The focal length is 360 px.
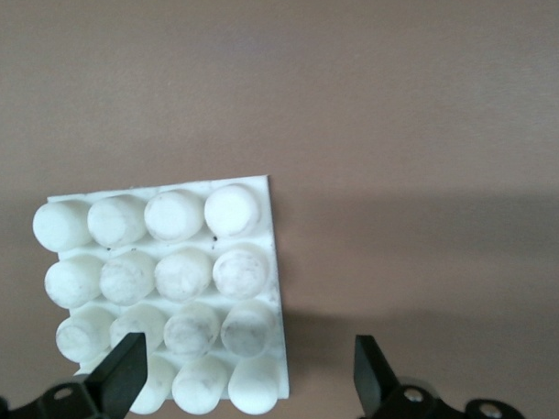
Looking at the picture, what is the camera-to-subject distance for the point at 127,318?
19.6 centimetres

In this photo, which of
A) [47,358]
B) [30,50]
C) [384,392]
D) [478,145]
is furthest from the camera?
[47,358]

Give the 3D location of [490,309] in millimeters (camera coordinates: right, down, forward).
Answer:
(110, 52, 183)

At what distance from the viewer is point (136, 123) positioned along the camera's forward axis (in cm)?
19.4

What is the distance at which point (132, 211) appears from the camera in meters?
0.187

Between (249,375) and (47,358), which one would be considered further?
(47,358)

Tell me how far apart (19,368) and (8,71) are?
184 millimetres

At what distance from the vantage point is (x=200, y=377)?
0.193m

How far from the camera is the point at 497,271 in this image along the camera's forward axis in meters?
0.180

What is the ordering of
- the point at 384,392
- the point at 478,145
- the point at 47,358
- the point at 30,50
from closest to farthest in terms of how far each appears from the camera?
1. the point at 384,392
2. the point at 478,145
3. the point at 30,50
4. the point at 47,358

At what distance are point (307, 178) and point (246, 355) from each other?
9.9 centimetres

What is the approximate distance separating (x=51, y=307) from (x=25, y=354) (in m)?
0.039

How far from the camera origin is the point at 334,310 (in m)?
0.195

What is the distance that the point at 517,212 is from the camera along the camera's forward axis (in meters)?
0.175

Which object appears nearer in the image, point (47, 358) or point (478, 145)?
point (478, 145)

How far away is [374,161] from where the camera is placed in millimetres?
181

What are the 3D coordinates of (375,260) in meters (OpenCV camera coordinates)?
(0.051, 0.027, 0.188)

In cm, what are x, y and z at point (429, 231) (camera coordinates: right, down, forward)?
(7.7, 1.1, 18.2)

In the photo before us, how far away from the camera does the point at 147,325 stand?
19.9 centimetres

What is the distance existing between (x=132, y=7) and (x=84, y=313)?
170mm

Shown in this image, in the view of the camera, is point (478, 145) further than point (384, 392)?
Yes

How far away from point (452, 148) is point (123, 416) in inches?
7.20

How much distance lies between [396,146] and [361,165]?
0.064 feet
